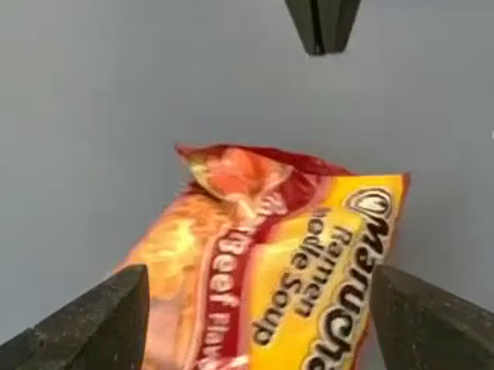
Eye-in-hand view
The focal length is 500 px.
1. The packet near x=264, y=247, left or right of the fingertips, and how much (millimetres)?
Right by 7 mm
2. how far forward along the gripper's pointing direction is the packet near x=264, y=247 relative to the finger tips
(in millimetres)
68 mm
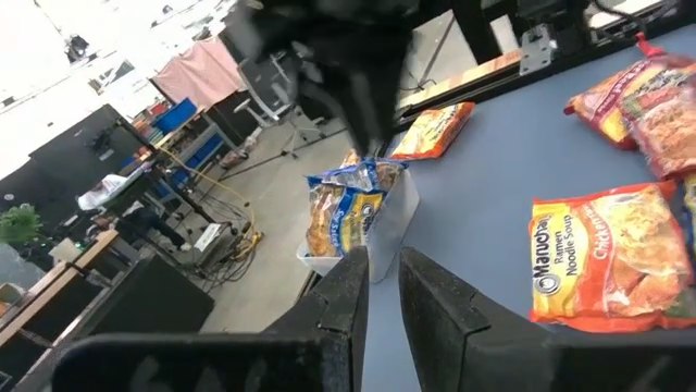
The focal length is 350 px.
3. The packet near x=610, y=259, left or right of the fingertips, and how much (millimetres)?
Right by 195 mm
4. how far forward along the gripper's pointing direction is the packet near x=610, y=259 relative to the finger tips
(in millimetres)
148 mm
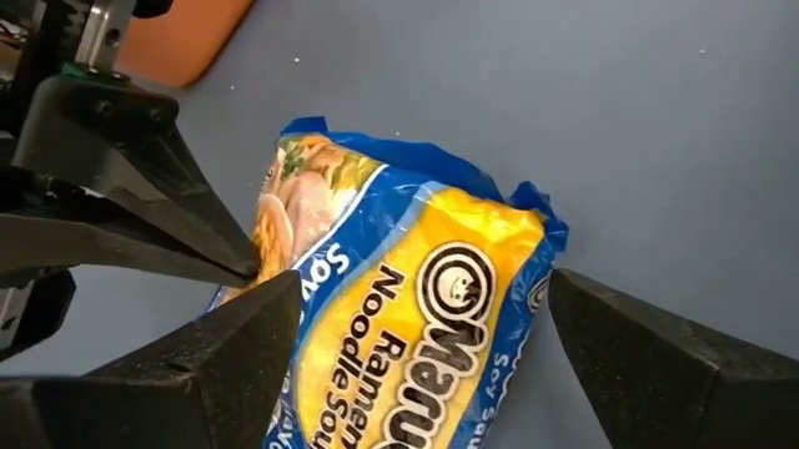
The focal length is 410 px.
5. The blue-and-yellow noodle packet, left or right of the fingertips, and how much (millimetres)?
Left by 4 mm
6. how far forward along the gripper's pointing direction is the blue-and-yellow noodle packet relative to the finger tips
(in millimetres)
8 mm
